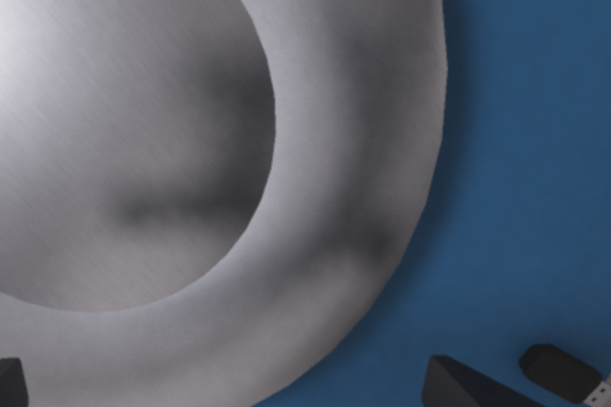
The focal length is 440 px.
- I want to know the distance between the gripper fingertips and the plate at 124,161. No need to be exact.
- Around 0.09m.
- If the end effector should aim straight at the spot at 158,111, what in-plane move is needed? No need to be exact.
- 0.02m to the left / 0.06m up.
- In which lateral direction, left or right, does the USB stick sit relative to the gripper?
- Right.
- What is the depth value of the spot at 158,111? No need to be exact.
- Around 0.15m.
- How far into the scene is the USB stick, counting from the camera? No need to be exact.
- Around 0.18m.
